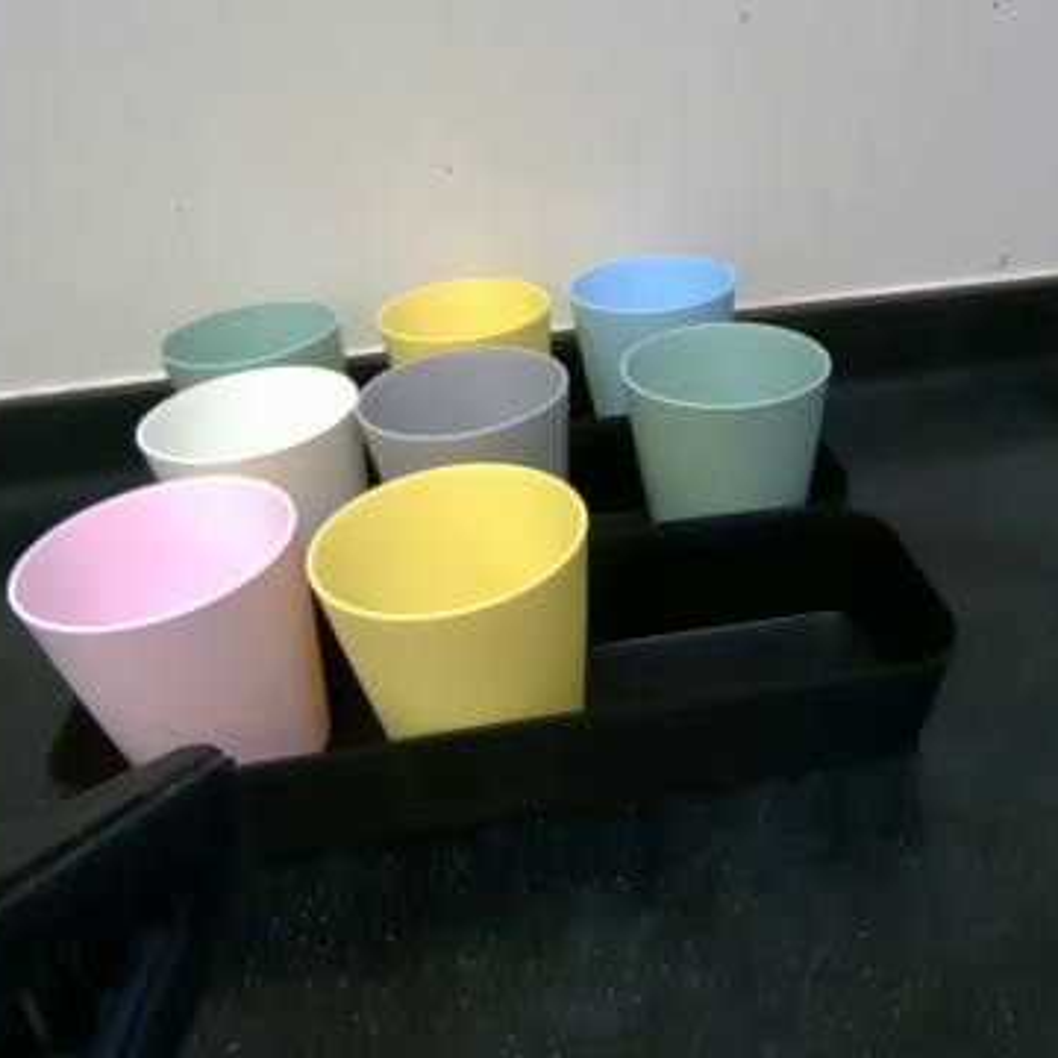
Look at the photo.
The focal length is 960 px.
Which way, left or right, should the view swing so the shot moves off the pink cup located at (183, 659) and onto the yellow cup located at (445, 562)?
Right

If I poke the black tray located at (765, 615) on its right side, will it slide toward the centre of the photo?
Yes

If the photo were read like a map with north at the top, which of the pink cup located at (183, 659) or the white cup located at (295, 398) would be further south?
The pink cup

